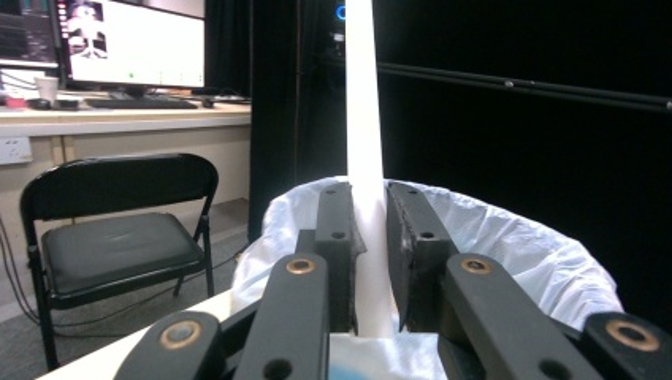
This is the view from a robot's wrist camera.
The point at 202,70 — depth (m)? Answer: That's 1.908 meters.
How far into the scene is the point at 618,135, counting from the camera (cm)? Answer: Its depth is about 102.6 centimeters.
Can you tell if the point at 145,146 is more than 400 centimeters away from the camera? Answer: no
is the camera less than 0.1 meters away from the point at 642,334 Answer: yes
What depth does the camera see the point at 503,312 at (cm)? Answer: Looks like 5.7 centimeters.
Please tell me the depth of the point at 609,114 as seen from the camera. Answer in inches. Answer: 40.6 inches or so.
